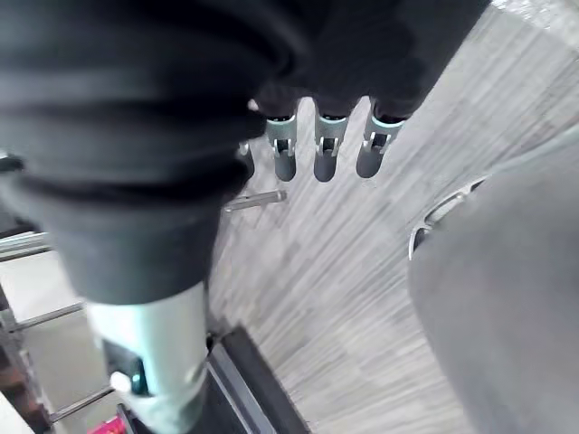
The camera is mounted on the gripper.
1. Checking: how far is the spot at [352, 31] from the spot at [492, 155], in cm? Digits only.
56.2
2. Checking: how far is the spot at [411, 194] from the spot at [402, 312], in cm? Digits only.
29.2
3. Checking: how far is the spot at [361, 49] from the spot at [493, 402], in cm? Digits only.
17.9
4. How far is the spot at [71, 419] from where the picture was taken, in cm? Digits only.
113.6
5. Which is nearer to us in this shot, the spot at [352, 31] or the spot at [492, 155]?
spot at [352, 31]
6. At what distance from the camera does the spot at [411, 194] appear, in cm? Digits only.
59.0
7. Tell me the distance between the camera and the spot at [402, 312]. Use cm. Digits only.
67.4
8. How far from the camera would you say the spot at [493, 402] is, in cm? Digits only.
14.2
